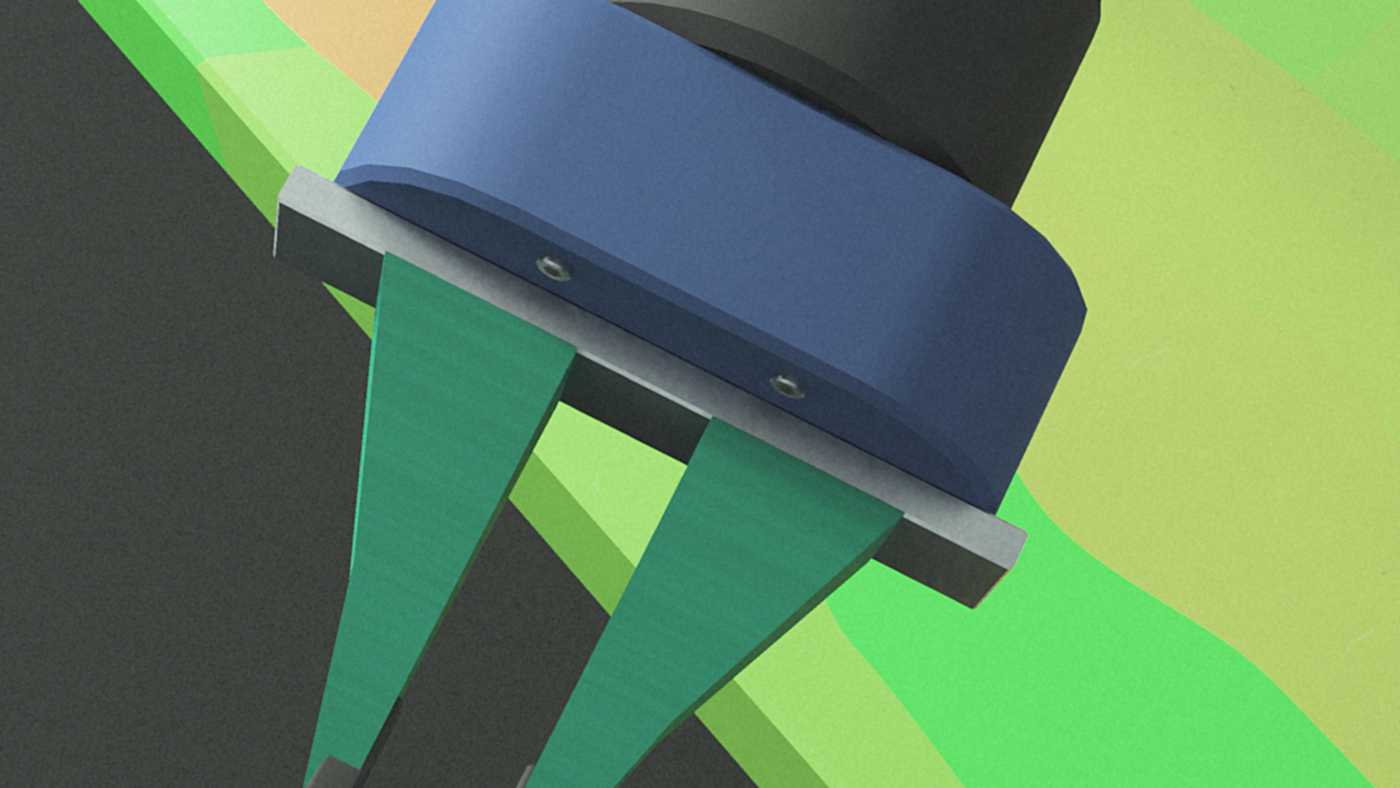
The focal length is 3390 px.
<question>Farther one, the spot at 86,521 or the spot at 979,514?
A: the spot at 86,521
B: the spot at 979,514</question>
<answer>A: the spot at 86,521</answer>
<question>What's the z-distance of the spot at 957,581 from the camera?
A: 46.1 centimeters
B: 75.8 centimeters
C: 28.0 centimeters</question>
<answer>A: 46.1 centimeters</answer>
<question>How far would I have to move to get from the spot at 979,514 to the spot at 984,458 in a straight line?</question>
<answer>1.0 centimeters</answer>
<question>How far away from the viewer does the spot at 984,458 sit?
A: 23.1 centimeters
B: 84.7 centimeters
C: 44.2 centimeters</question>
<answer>C: 44.2 centimeters</answer>
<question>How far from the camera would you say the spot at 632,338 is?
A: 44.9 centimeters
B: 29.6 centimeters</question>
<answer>A: 44.9 centimeters</answer>
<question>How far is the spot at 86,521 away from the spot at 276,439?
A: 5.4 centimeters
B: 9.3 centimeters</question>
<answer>B: 9.3 centimeters</answer>
